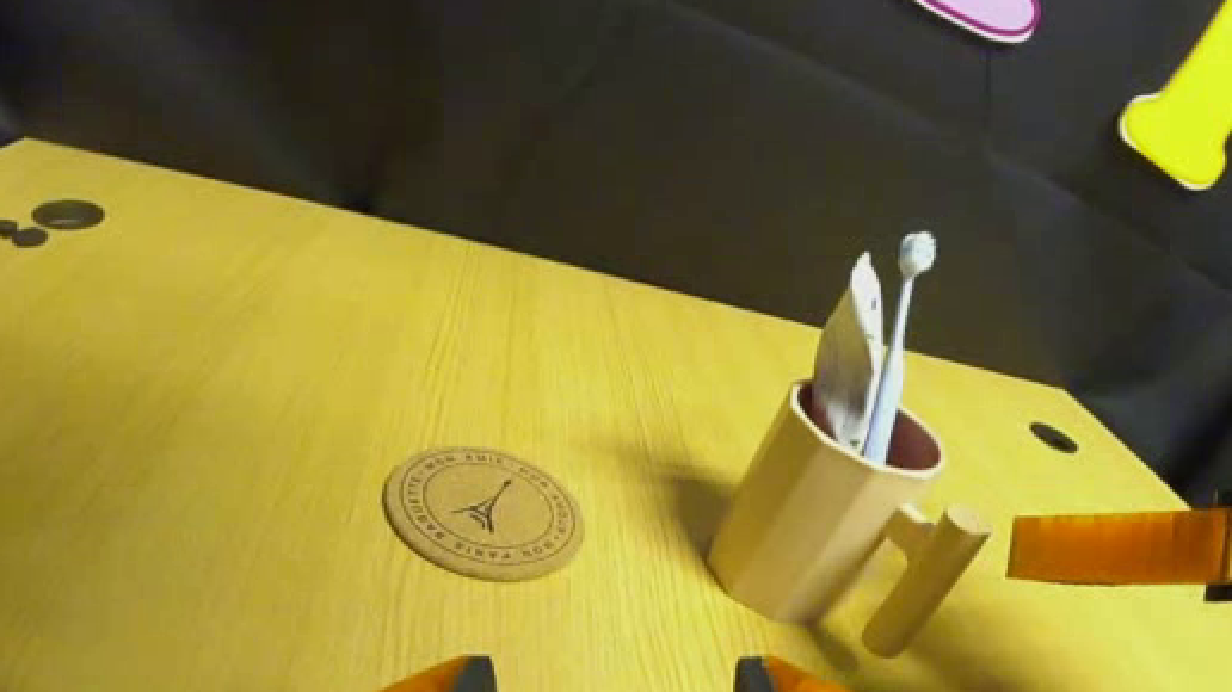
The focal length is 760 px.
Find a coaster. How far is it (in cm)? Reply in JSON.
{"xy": [481, 511], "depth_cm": 32.4}
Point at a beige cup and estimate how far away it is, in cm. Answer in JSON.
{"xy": [820, 499], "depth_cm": 29.5}
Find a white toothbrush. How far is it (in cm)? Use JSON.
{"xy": [884, 404], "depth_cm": 29.2}
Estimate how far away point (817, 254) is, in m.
0.644
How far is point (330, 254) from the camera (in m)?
0.516
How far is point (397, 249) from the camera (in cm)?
56.1
